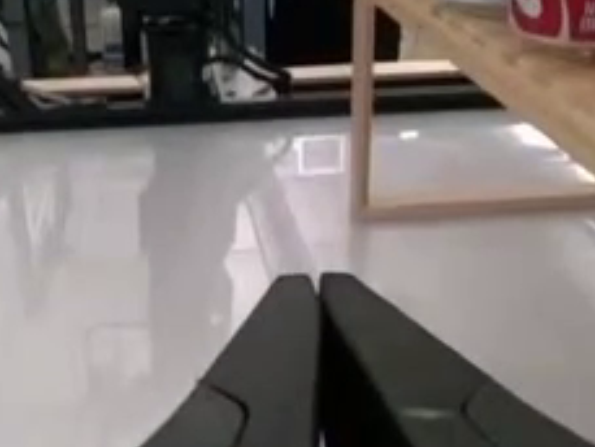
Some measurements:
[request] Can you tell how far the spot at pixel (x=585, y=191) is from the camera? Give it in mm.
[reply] 576 mm
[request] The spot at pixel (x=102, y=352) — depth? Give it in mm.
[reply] 405 mm
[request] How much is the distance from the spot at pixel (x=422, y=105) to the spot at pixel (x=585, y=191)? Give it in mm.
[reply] 207 mm
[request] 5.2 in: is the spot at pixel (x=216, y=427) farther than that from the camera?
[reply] no
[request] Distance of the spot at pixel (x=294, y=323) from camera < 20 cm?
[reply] yes
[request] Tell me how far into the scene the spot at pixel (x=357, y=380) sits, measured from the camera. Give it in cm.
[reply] 8.4 cm
